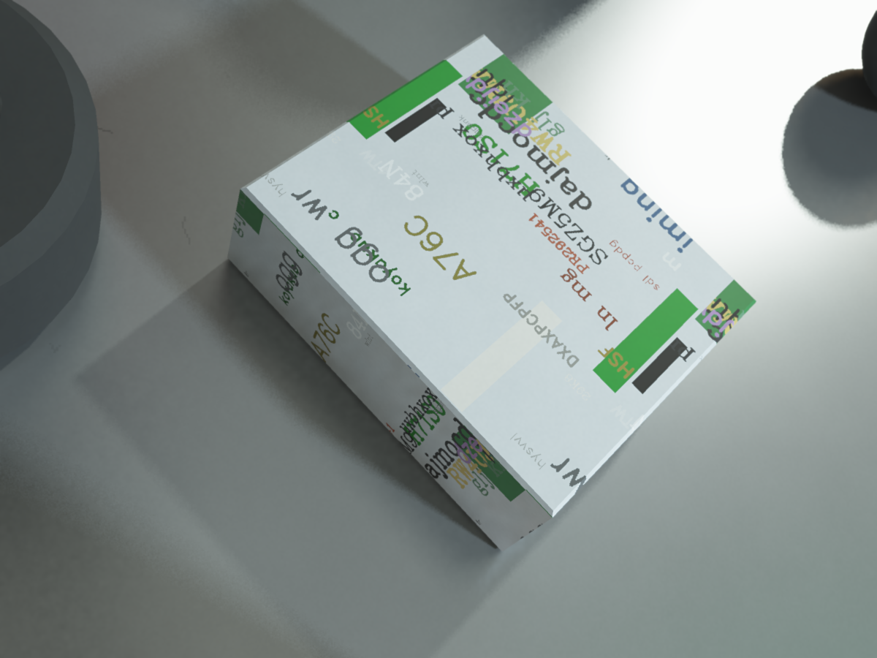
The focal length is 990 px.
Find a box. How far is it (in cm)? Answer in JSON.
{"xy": [484, 284], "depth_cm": 19.9}
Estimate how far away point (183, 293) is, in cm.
21.2
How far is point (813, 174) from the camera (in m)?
0.281
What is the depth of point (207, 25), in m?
0.243
